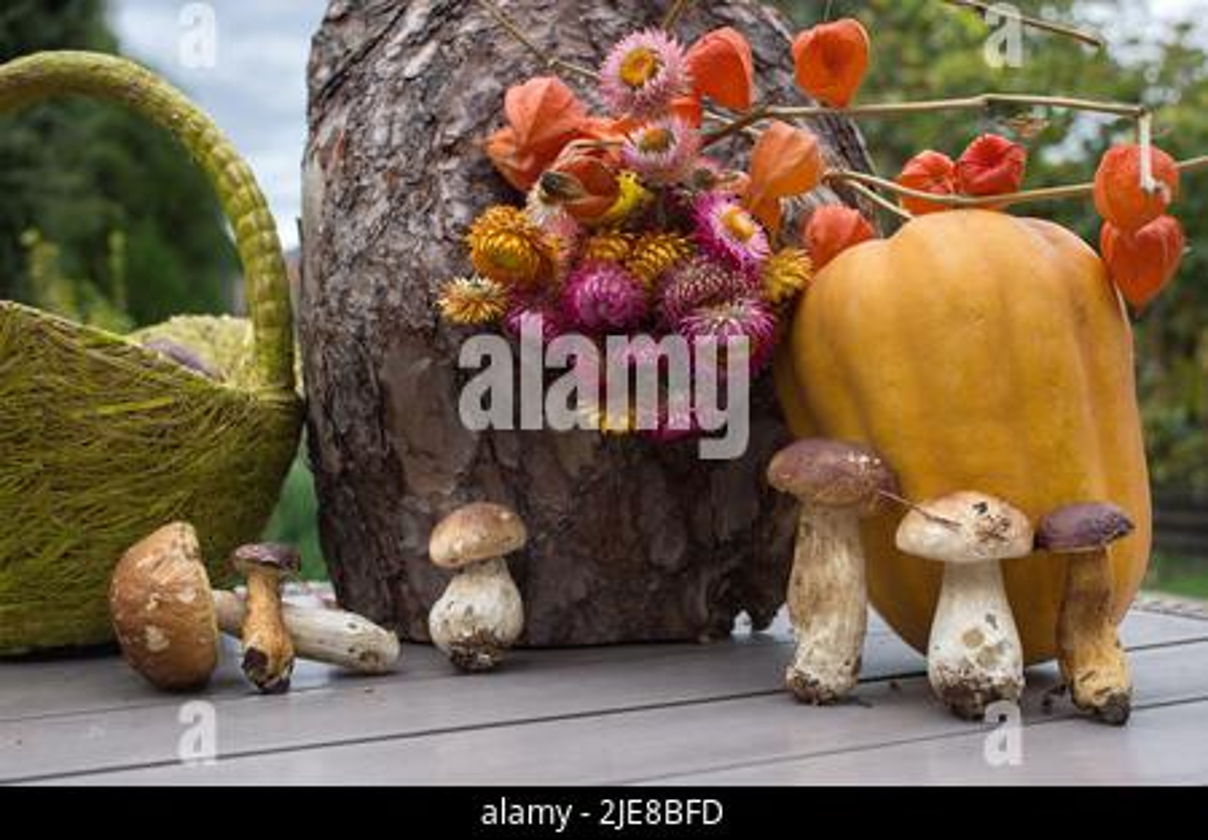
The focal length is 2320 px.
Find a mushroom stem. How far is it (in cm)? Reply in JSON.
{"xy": [828, 605], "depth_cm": 111.7}
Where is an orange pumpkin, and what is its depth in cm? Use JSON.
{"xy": [975, 393], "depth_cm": 110.8}
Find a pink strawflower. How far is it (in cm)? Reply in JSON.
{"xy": [701, 288], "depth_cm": 114.1}
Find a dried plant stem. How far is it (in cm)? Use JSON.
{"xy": [954, 106], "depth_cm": 114.2}
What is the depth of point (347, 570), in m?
1.326
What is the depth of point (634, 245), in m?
1.161
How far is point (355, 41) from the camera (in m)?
1.322
